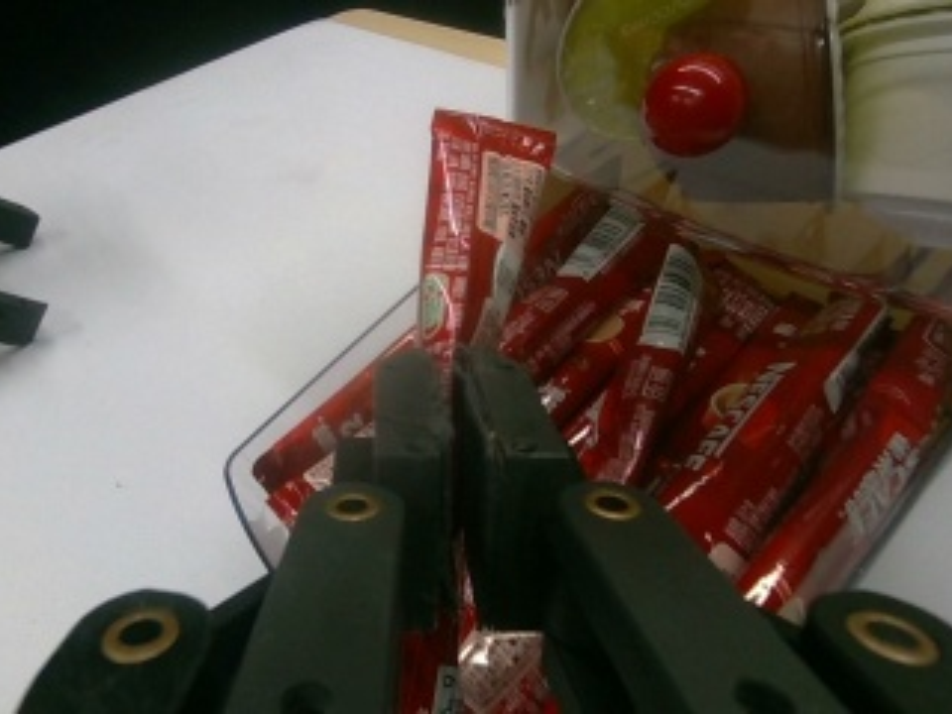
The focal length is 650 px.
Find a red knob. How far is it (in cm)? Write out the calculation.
Location: (697, 90)
Edge pixels: (694, 55), (694, 156)
Span in pixels = 156 - 55 = 101 px
Physical span: about 1.7 cm
Depth = focal length * physical span / span in pixels = 650 * 1.7 / 101 = 10.9 cm
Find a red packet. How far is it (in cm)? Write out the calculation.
Location: (819, 542)
Edge pixels: (834, 450), (904, 496)
Span in pixels = sqrt((904 - 834)^2 + (496 - 450)^2) = 84 px
Physical span: about 1.7 cm
Depth = focal length * physical span / span in pixels = 650 * 1.7 / 84 = 13.2 cm
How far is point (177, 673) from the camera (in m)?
0.05
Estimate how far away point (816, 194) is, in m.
0.12
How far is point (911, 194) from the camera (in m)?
0.11
